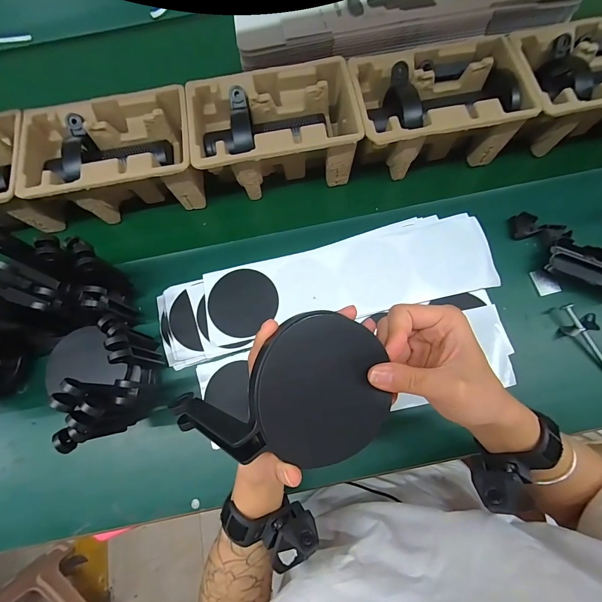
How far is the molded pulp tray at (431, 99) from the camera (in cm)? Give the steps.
Endpoints: (362, 121), (534, 92)
Real size ~ 25.6 cm
Apparent size = sqrt((534 - 362)**2 + (121 - 92)**2) = 174 px
Focal length ~ 330 px
Depth = focal length * real size / apparent size = 330 * 25.6 / 174 = 48.6 cm
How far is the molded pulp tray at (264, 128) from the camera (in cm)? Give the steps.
Endpoints: (189, 147), (361, 117)
Real size ~ 25.6 cm
Apparent size = sqrt((361 - 189)**2 + (147 - 117)**2) = 175 px
Depth = focal length * real size / apparent size = 330 * 25.6 / 175 = 48.3 cm
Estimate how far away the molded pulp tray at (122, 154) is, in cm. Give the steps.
Endpoints: (15, 183), (190, 153)
Real size ~ 26.0 cm
Apparent size = sqrt((190 - 15)**2 + (183 - 153)**2) = 178 px
Depth = focal length * real size / apparent size = 330 * 26.0 / 178 = 48.2 cm
